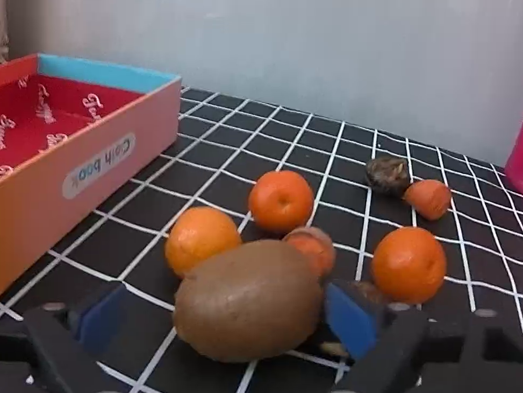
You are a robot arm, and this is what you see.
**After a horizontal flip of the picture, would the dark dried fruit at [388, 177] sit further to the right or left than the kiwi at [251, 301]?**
left

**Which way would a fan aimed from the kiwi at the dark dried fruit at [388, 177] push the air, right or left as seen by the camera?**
right

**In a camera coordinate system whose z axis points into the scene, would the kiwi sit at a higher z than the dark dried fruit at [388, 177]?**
no

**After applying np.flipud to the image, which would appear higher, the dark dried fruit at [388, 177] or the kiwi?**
the kiwi

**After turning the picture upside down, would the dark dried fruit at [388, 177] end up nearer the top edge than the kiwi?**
no

